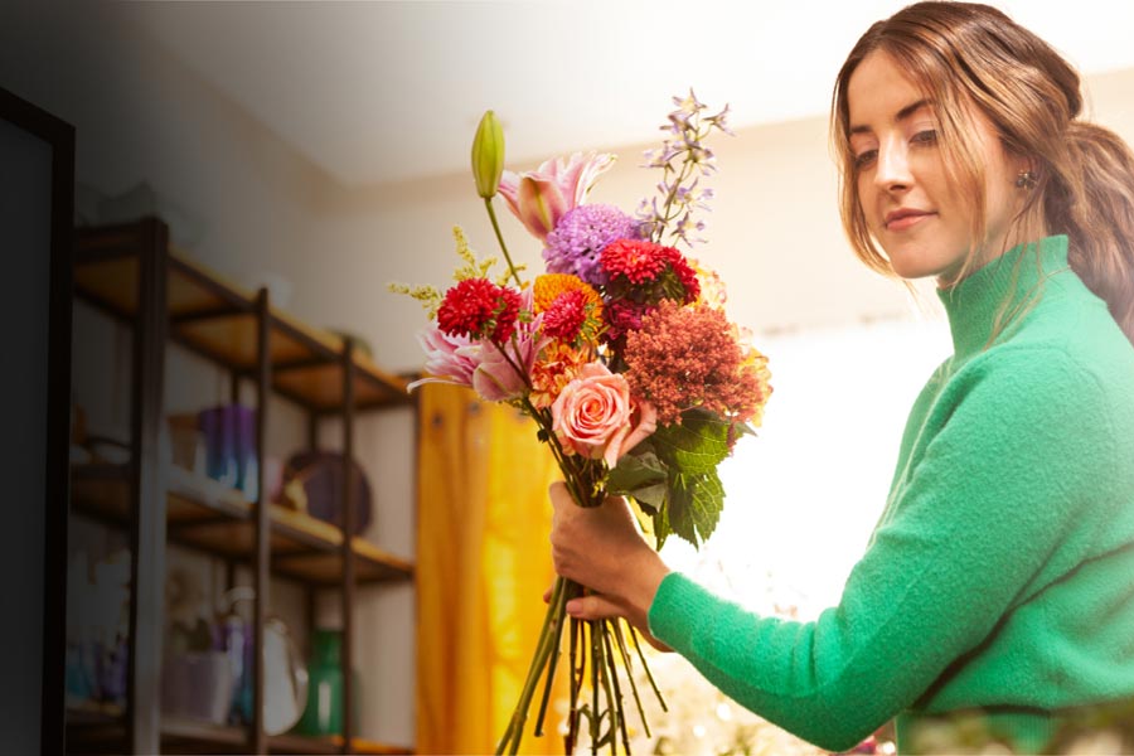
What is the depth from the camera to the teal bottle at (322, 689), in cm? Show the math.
Edges: (335, 629), (317, 736)
Real size across the view ≈ 22.5 cm
Size in the image = √((335 − 317)² + (736 − 629)²) = 109 px
Focal length ≈ 1620 px
Depth = focal length × real size / size in the image = 1620 × 22.5 / 109 = 334.4 cm
